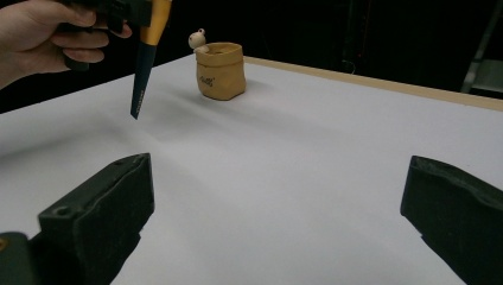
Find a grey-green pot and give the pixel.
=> not in the image
Is there a pot in this image? Answer yes or no.
=> yes
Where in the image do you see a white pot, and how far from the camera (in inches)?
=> no white pot visible
